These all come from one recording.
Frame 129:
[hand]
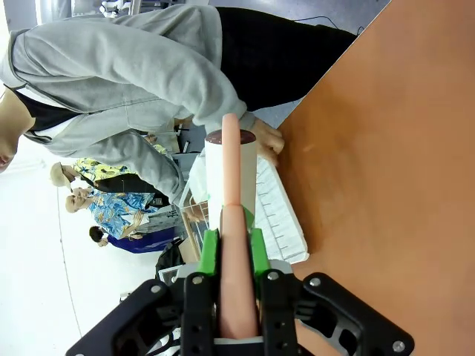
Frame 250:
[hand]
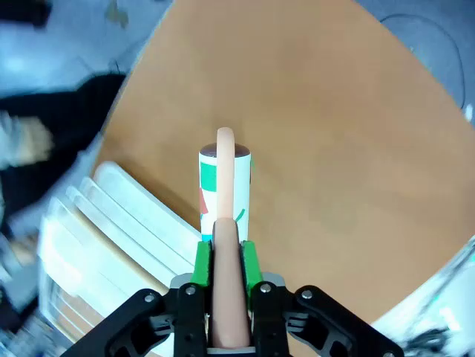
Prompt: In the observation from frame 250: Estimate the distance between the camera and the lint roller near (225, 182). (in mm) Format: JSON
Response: {"estimate_mm": 171}

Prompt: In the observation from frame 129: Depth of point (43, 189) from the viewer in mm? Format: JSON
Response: {"estimate_mm": 4684}

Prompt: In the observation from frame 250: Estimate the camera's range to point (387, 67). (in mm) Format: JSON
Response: {"estimate_mm": 290}

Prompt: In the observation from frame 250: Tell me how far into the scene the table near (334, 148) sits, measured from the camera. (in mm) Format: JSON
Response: {"estimate_mm": 349}

